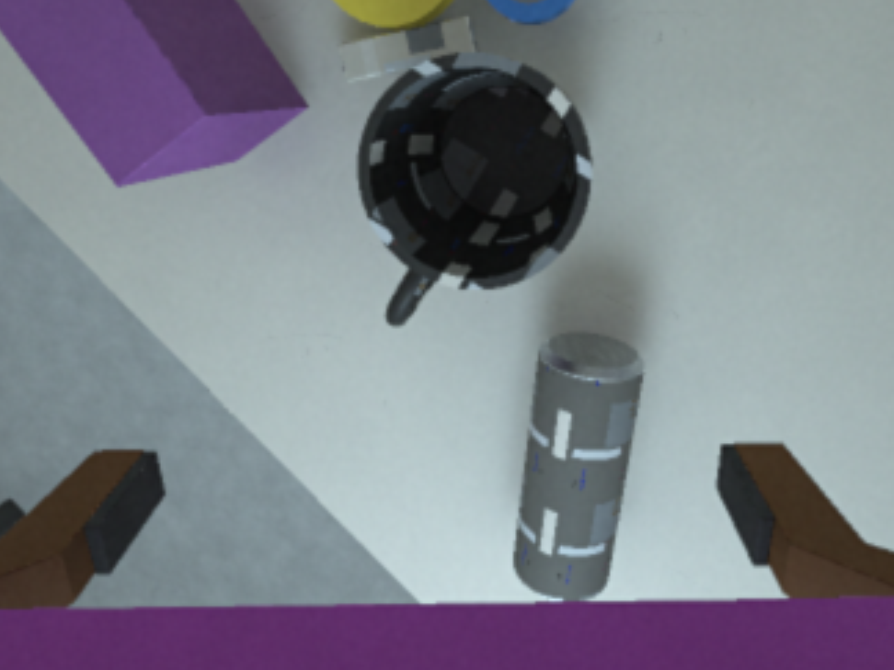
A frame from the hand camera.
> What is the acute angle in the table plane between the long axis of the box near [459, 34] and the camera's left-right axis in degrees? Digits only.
12
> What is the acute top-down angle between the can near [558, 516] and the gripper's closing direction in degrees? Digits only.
84
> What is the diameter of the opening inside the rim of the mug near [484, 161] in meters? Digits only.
0.080
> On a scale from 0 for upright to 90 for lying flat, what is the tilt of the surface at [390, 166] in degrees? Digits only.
2
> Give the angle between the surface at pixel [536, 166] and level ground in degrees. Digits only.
0
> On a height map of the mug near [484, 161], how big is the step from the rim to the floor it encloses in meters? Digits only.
0.091
